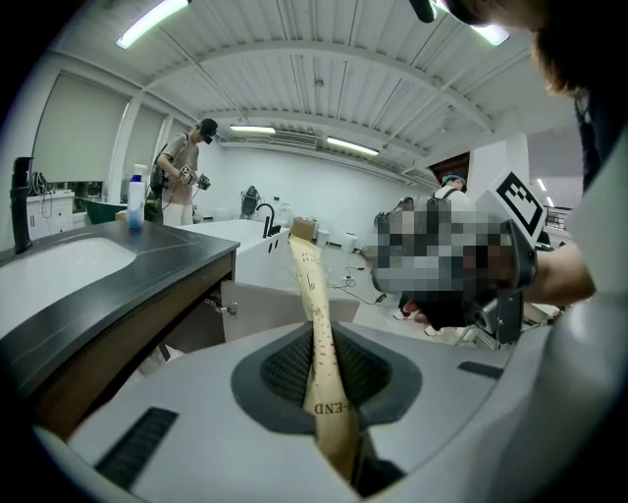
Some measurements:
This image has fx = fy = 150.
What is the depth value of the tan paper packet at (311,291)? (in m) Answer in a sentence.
The camera is 0.12 meters from the tan paper packet at (311,291).

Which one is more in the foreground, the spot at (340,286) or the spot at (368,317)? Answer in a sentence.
The spot at (368,317) is closer to the camera.

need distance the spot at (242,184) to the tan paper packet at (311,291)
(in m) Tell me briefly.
Approximately 5.18 meters.

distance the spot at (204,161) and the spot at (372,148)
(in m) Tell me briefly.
4.53 meters or so.

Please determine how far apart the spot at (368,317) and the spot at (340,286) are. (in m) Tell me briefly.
Somewhere around 0.64 meters.

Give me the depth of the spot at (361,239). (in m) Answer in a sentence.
The camera is 4.54 meters from the spot at (361,239).

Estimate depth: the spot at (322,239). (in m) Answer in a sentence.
It's roughly 4.18 meters from the lens.

